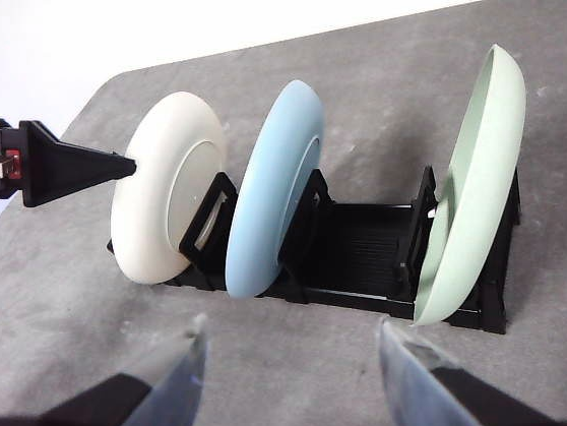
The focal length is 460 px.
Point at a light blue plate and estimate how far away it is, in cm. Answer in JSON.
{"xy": [285, 155], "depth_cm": 32.5}
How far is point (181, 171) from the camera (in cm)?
41.8
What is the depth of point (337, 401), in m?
0.383
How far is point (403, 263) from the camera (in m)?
0.364
